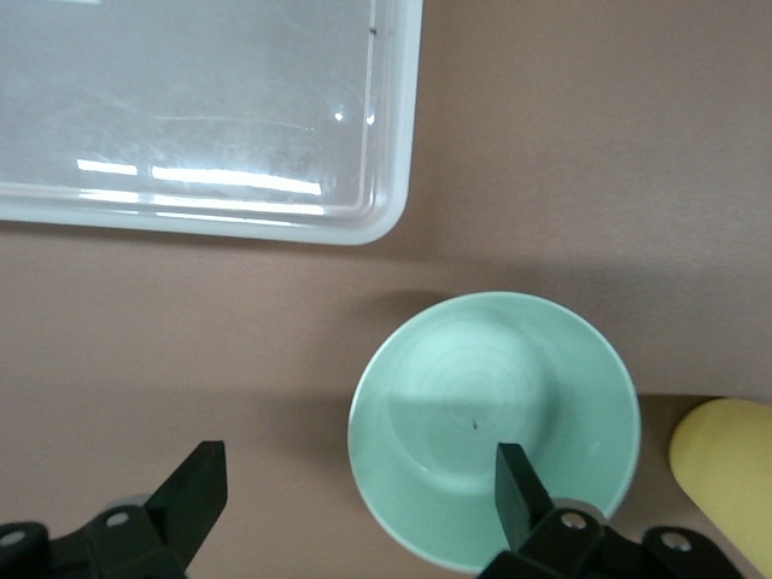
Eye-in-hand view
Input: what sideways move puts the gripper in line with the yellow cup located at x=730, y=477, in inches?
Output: right: 6.2
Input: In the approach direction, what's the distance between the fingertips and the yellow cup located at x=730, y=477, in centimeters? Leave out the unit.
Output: 3.5
